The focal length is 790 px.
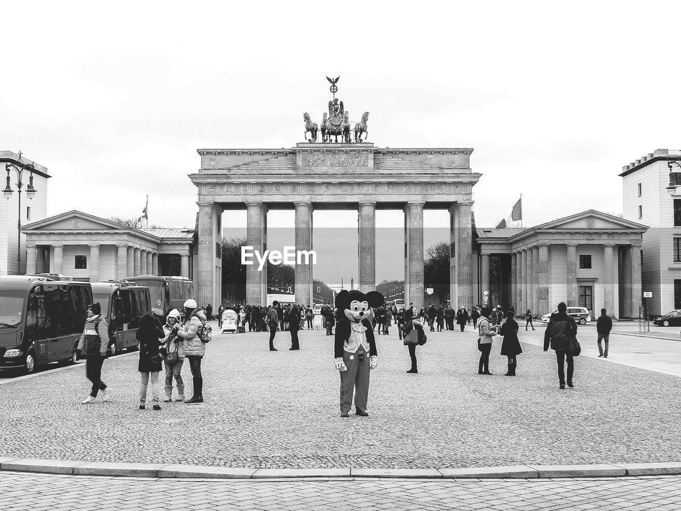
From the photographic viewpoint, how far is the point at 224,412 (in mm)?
13782

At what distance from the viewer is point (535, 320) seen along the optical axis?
76878 millimetres

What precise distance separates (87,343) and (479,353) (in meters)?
18.0

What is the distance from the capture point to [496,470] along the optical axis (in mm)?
8818

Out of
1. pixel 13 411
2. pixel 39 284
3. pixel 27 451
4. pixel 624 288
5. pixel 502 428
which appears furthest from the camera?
pixel 624 288

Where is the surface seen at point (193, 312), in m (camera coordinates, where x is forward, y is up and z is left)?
(15.46, -1.11, 2.89)

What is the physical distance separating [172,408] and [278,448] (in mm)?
4859

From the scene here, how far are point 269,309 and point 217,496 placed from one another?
88.4 ft

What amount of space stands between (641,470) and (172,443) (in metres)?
5.94

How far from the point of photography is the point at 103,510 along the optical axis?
723 centimetres

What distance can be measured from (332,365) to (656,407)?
11.3 metres

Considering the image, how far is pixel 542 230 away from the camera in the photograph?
75.4 m

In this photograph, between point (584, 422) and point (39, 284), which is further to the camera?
point (39, 284)

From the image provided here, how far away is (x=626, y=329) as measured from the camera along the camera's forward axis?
56883mm

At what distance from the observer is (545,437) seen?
11158mm

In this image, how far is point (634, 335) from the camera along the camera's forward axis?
47467 millimetres

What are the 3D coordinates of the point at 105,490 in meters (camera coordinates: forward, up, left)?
(8.10, -2.42, 2.42)

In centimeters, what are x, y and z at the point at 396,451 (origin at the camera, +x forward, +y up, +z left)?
(998, -248, -71)

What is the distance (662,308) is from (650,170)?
45.8 feet

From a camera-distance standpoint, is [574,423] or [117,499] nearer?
[117,499]

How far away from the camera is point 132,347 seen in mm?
35530

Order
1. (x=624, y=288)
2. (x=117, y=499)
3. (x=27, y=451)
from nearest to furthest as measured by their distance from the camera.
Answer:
(x=117, y=499), (x=27, y=451), (x=624, y=288)

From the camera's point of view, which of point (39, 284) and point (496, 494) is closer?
point (496, 494)
